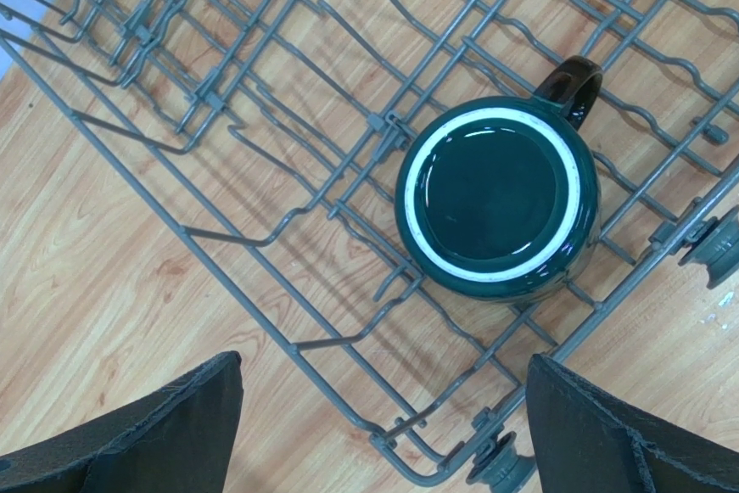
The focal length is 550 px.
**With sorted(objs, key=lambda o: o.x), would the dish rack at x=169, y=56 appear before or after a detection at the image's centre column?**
before

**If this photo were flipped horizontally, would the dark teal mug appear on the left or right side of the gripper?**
left

